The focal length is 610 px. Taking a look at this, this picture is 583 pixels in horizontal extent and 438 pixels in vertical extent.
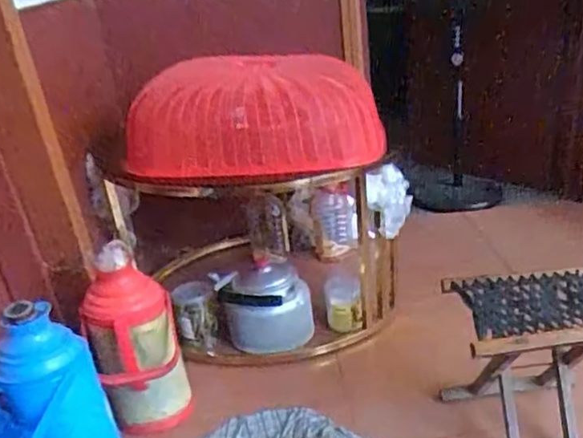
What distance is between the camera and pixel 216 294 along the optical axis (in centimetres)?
151.9

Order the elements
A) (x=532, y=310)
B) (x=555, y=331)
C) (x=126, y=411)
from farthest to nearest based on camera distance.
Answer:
(x=126, y=411)
(x=532, y=310)
(x=555, y=331)

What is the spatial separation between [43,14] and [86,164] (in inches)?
19.55

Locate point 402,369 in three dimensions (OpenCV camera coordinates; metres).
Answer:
(0.265, 0.363, 1.422)

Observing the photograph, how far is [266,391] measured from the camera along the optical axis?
1.422 m

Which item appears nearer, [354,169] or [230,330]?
[354,169]

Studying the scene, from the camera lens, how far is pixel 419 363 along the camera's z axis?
1.415m

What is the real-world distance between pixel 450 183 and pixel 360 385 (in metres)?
1.273

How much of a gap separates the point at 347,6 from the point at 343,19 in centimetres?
7.0

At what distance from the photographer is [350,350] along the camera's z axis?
4.963 feet

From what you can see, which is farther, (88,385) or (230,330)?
(230,330)

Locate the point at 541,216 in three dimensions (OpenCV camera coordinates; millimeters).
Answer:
(910, -15, 2130)

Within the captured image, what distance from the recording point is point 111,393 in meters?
1.230

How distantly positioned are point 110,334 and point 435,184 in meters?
1.594

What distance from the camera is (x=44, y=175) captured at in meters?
1.325

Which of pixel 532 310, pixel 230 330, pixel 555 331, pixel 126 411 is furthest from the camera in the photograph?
pixel 230 330

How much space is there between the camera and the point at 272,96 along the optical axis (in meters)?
1.403

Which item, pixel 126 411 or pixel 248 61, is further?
pixel 248 61

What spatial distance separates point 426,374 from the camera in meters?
1.378

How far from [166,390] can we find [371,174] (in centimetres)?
62.3

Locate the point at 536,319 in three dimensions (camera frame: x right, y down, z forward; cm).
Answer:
(44.4, 18.1, 104.2)

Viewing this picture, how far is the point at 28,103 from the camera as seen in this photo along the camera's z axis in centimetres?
127.7

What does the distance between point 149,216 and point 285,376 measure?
87.8cm
